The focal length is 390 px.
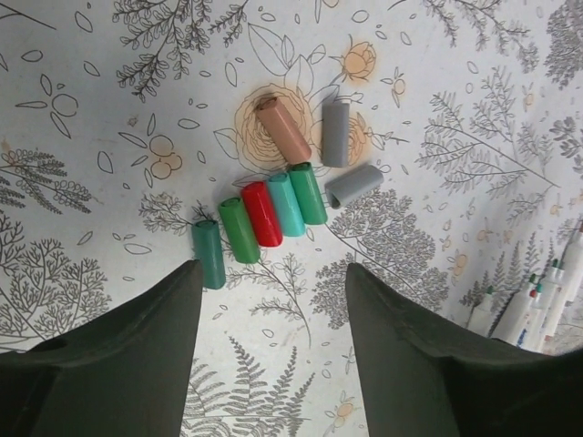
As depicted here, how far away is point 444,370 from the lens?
0.201ft

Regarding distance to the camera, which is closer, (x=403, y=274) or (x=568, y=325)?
(x=403, y=274)

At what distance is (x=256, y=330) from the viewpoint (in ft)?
0.69

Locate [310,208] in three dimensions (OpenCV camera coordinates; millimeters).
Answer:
(9, -5, 191)

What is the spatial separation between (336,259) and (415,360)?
14.8 cm

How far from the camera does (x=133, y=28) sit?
14.2 cm

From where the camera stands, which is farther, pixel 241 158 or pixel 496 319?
pixel 496 319

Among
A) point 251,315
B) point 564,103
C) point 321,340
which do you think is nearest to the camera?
point 251,315

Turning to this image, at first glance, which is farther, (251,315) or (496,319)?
(496,319)

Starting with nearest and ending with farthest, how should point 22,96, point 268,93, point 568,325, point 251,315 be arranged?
point 22,96 → point 268,93 → point 251,315 → point 568,325

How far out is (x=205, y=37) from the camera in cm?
15.5

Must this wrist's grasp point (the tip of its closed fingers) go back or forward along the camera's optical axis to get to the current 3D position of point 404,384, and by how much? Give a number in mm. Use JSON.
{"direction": "back", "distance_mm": 68}

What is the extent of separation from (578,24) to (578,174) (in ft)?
0.39

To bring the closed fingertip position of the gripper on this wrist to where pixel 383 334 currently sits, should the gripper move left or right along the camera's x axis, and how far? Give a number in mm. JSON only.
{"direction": "right", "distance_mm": 28}

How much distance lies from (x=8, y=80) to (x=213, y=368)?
0.510 feet

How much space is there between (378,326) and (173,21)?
5.17 inches

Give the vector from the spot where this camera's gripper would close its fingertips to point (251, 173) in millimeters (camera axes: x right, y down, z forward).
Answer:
(-13, -41, 33)

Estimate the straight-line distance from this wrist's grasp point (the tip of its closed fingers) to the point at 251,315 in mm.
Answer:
66

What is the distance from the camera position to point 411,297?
0.867ft

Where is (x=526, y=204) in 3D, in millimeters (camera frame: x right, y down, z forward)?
(179, -11, 299)

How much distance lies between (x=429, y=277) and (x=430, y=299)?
1.9 centimetres

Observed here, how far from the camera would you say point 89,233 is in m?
0.15

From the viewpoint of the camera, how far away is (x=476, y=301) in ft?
1.00

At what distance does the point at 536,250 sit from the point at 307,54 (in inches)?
10.54

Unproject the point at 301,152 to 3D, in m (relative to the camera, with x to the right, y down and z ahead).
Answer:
(0.005, -0.030, 0.178)

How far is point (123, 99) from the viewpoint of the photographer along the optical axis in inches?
5.79

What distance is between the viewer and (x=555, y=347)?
40.3 centimetres
